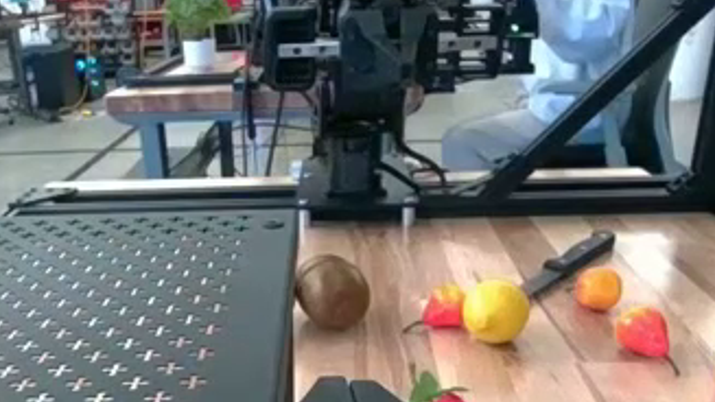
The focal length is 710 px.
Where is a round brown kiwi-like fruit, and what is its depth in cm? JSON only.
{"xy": [331, 287], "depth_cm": 51.1}
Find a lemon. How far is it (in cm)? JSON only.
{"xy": [495, 304], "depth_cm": 47.9}
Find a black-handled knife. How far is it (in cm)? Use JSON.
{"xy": [563, 265], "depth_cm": 59.8}
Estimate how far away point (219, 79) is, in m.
1.969
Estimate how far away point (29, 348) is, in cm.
21.6
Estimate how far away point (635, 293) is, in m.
0.560
